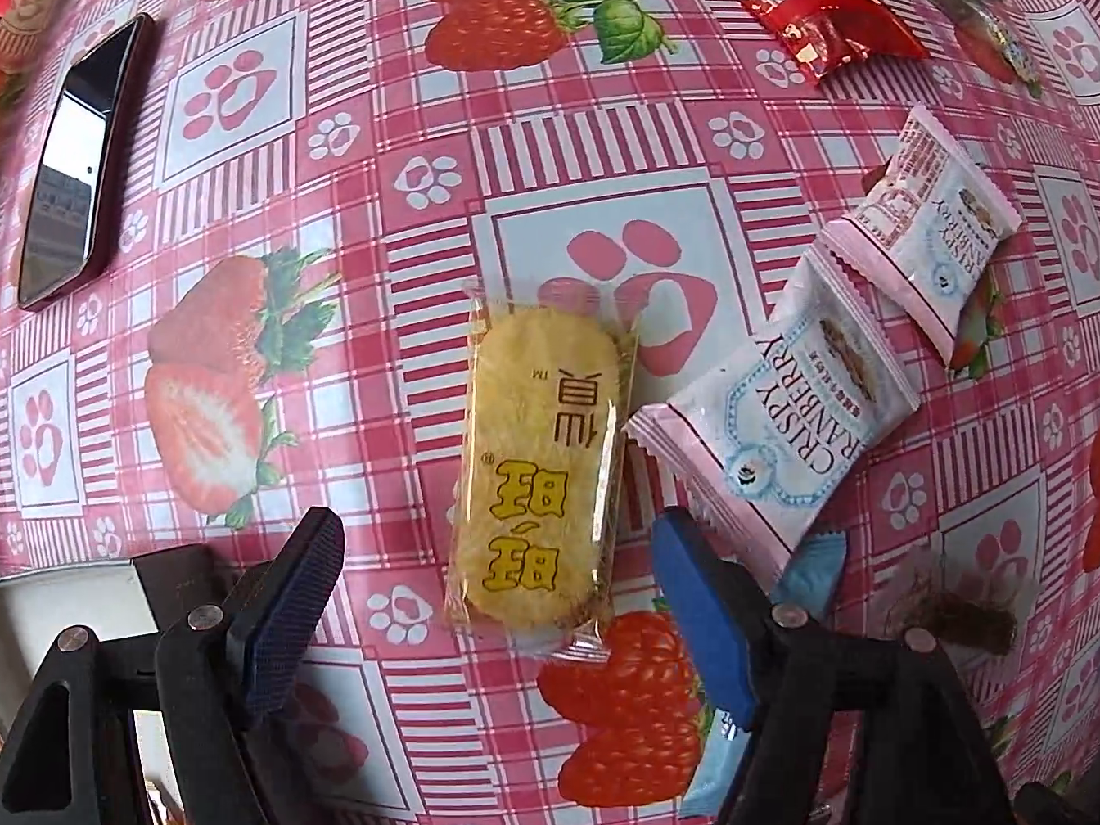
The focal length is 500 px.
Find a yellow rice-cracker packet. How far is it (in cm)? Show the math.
Location: (551, 374)
Endpoints: (461, 470), (617, 486)
Apparent size = √((617 − 461)² + (486 − 470)²) = 157 px
Real size ≈ 3.6 cm
Distance from the camera = focal length × real size / apparent size = 500 × 3.6 / 157 = 11.5 cm
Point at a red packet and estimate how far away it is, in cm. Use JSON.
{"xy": [828, 27], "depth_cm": 10.9}
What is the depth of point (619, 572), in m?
0.123
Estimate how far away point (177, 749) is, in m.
0.041
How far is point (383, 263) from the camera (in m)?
0.137
